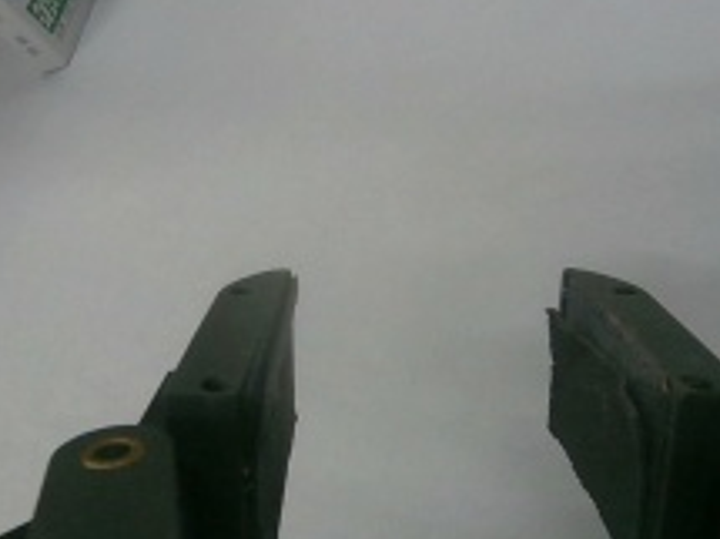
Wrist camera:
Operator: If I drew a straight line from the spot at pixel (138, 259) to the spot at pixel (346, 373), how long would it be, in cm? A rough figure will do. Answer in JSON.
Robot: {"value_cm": 9}
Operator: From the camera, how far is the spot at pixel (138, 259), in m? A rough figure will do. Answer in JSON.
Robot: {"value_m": 0.22}
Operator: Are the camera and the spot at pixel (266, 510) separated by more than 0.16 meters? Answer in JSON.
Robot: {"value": false}
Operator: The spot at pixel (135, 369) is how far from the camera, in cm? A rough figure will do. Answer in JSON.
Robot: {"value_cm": 20}
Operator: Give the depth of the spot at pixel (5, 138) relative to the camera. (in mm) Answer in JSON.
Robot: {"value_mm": 298}
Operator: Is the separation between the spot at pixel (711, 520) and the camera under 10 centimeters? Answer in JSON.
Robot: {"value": true}
